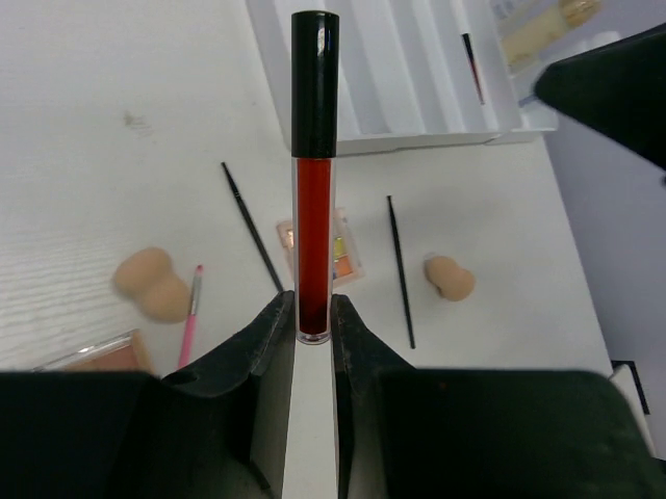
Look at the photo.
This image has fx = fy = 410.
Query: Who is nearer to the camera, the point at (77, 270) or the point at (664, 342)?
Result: The point at (77, 270).
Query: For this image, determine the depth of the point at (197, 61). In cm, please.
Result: 34.4 cm.
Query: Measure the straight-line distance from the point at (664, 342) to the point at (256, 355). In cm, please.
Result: 77.9 cm.
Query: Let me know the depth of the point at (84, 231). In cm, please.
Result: 27.5 cm.
